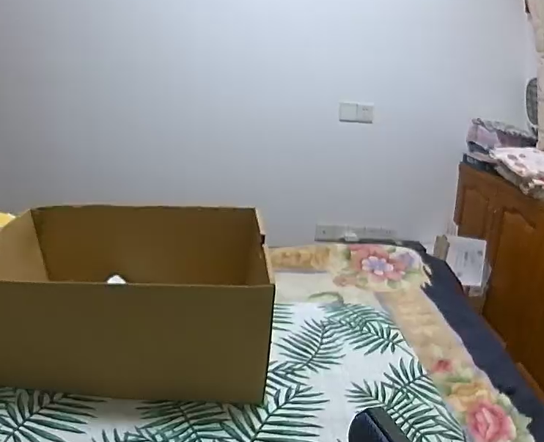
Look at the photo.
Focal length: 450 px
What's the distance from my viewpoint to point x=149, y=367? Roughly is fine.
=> Roughly 37 centimetres
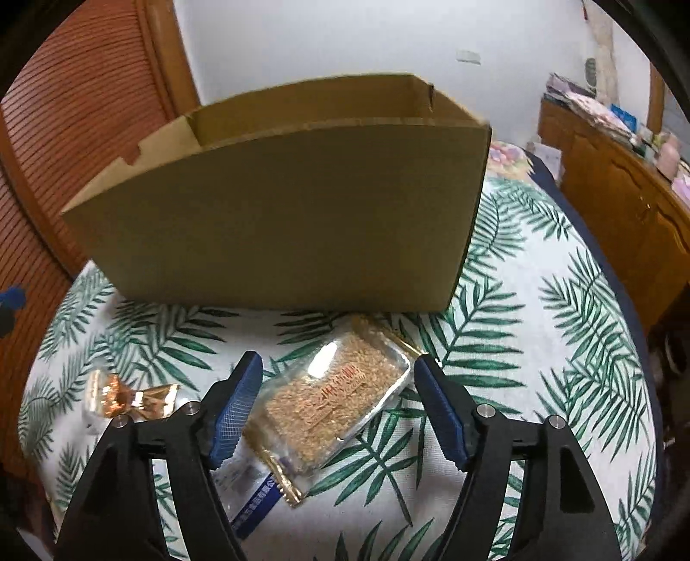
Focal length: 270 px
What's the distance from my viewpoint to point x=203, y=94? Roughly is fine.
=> Roughly 145 centimetres
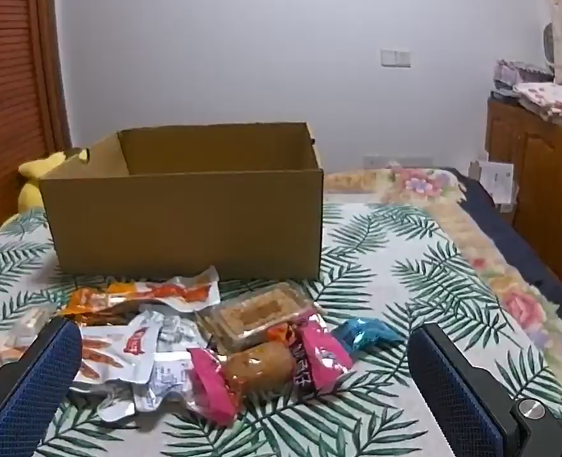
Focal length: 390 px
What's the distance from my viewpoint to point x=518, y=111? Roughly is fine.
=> Roughly 169 centimetres
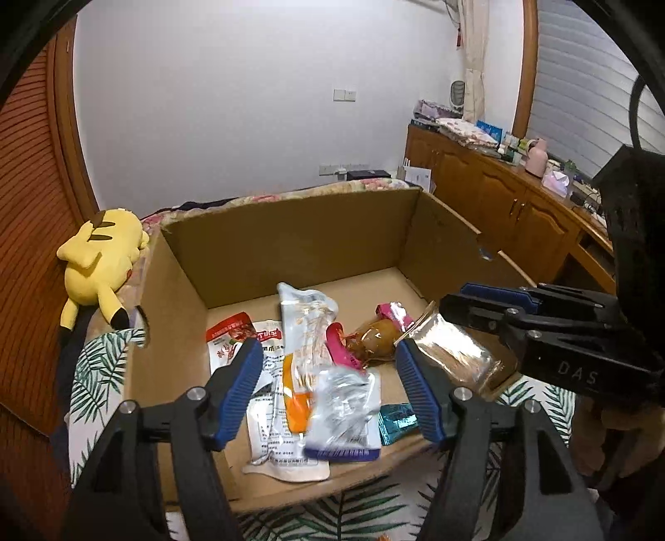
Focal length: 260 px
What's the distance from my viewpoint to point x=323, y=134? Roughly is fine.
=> Roughly 169 centimetres
